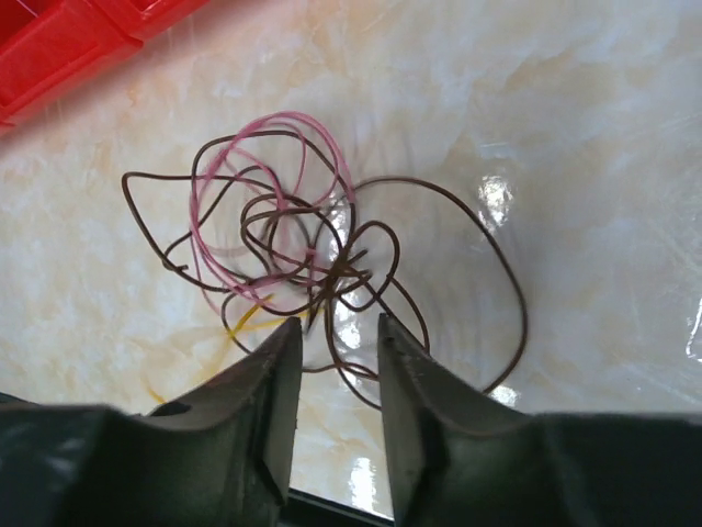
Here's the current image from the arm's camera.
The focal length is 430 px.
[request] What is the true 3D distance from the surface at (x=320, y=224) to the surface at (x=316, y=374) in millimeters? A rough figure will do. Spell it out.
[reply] Sixty-nine millimetres
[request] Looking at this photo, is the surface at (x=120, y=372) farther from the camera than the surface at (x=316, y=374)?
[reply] Yes
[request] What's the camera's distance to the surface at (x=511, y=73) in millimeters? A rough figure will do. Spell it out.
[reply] One hundred thirty-eight millimetres
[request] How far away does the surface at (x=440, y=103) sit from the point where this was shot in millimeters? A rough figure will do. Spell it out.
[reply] One hundred fifty millimetres
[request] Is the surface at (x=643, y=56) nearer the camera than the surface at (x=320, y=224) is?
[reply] Yes
